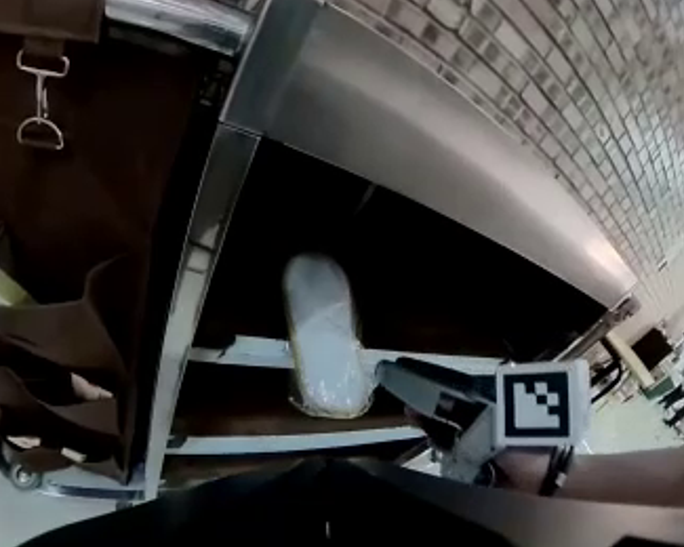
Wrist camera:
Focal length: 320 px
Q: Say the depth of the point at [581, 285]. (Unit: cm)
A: 40.7 cm.
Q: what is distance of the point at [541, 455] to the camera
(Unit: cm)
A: 22.3 cm.
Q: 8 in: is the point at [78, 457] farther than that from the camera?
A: Yes.
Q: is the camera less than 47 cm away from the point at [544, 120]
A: No.
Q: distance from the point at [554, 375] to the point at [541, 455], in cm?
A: 7.5 cm.
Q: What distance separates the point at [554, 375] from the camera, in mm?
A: 217 mm.
